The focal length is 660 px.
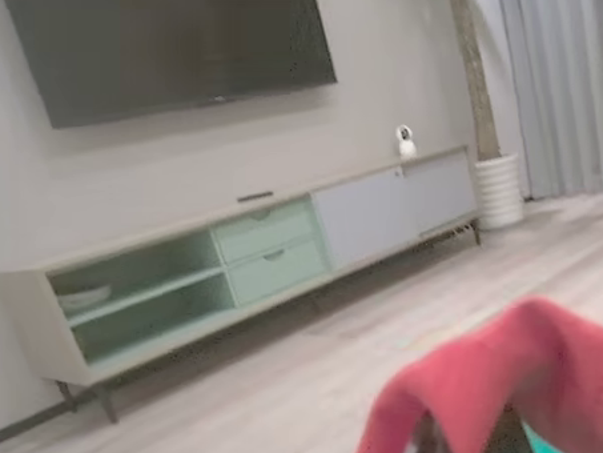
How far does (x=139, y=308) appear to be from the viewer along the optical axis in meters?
2.337

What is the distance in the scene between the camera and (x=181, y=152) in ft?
9.168

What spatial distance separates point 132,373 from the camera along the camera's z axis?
8.690 ft

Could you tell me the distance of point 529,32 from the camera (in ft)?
13.225

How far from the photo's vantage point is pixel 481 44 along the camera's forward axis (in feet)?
12.671

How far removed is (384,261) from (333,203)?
2.735ft

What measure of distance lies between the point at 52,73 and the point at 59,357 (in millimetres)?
916

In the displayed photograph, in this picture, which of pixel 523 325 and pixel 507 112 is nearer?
pixel 523 325

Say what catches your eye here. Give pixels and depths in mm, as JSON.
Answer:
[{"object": "cloth", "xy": [594, 385], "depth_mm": 85}]

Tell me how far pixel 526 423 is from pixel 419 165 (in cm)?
302.0

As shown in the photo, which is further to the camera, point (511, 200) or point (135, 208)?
point (511, 200)

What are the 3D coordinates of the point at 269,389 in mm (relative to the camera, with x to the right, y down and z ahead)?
(-105, 496, 2036)

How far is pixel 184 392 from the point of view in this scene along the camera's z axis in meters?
2.266

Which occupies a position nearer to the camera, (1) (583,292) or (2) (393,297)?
(1) (583,292)

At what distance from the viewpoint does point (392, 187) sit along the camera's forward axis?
2936 mm

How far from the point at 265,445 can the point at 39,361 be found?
3.325 ft

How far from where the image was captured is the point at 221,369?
2402 mm

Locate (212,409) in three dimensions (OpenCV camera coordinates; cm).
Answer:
(-26.8, 54.2, 199.5)
